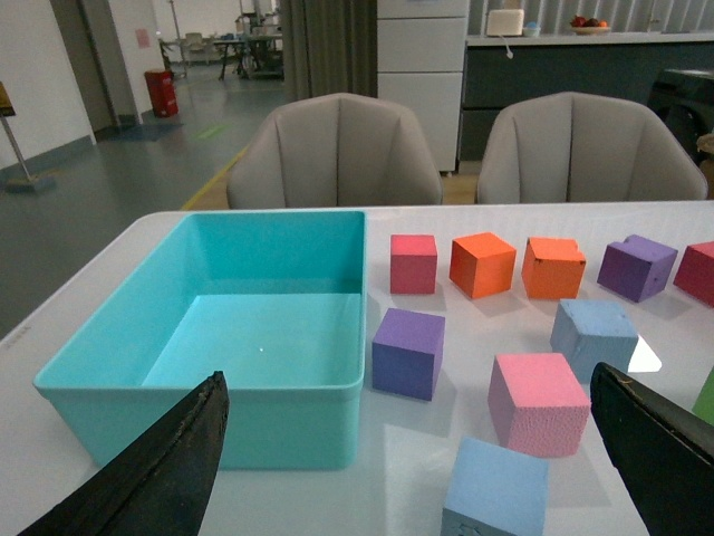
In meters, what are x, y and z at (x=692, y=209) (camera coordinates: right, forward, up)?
(0.615, 0.809, 0.119)

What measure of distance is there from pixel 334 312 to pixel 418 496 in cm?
25.7

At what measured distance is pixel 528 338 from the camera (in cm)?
50.6

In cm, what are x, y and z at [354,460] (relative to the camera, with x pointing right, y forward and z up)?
(-0.2, 37.2, -15.6)

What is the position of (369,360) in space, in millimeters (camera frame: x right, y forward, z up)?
(14, 476, -91)

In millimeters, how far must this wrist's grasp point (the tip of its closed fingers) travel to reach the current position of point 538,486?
237

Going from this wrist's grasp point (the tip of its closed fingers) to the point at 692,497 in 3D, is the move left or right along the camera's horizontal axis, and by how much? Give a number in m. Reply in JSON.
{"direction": "right", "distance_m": 0.047}

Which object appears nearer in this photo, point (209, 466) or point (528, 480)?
point (209, 466)

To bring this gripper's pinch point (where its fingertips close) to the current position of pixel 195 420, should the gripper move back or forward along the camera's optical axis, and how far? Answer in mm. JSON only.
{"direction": "back", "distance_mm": 19}

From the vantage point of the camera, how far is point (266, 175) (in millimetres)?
1009

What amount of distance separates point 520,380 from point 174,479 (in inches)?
13.09

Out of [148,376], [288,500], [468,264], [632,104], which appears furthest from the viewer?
[632,104]

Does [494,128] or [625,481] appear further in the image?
[494,128]

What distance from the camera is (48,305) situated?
597mm

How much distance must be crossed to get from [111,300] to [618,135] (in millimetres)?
1051

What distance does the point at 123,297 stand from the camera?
42.6 cm

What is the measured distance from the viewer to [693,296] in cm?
56.5

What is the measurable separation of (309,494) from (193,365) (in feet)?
0.668

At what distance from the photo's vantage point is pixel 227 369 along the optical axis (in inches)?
18.67

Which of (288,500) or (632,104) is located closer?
(288,500)

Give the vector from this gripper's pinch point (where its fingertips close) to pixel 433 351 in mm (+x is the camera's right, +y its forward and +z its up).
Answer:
(59, 293, -47)

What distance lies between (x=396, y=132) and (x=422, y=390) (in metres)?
0.720

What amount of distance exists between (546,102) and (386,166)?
15.98 inches

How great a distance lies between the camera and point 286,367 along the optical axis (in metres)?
0.473

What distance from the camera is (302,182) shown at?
3.456 ft

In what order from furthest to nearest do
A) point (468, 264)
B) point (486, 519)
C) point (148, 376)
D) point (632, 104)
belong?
point (632, 104), point (468, 264), point (148, 376), point (486, 519)

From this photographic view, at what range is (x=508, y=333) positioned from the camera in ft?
1.698
